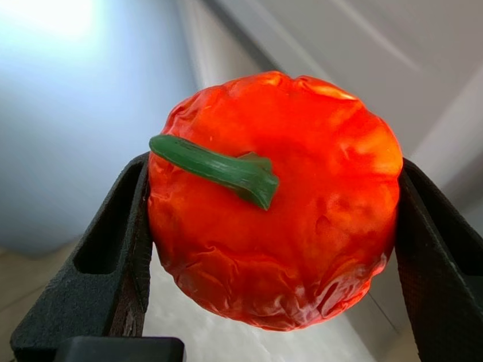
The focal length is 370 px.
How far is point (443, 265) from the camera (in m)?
0.078
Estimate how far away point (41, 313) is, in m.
0.066
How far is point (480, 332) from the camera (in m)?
0.066
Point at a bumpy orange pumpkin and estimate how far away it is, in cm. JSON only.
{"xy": [273, 202], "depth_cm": 8.6}
